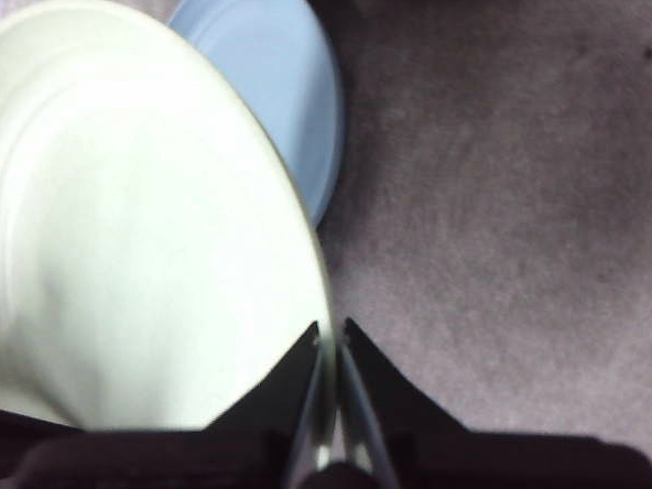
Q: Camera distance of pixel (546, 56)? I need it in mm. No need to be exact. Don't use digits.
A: two hundred eleven millimetres
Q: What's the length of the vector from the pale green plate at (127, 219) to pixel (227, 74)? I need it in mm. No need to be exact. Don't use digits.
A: one hundred eighty-one millimetres
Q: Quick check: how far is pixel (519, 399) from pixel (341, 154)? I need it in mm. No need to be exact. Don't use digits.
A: one hundred fifty-nine millimetres
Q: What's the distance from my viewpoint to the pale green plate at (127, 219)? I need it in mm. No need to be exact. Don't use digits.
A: one hundred eighty-four millimetres
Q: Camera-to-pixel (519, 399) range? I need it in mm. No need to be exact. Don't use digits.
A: two hundred twenty-three millimetres
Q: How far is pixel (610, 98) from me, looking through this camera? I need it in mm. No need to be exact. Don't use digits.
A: one hundred ninety-five millimetres
